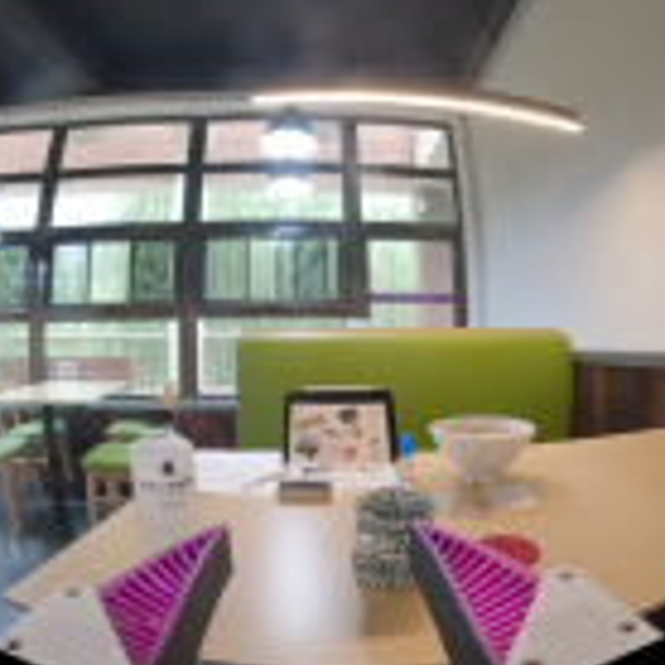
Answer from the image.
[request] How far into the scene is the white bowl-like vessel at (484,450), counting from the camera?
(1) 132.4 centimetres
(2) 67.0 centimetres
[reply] (2) 67.0 centimetres
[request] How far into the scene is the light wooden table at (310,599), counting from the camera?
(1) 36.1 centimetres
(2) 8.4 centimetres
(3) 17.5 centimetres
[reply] (1) 36.1 centimetres
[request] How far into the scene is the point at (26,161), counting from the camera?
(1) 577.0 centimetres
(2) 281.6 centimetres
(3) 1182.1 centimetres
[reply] (2) 281.6 centimetres
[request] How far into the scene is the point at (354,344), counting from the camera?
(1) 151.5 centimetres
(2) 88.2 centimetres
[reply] (1) 151.5 centimetres
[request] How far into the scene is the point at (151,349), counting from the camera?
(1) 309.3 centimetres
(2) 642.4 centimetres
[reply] (1) 309.3 centimetres
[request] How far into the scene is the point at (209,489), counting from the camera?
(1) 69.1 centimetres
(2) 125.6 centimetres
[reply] (1) 69.1 centimetres
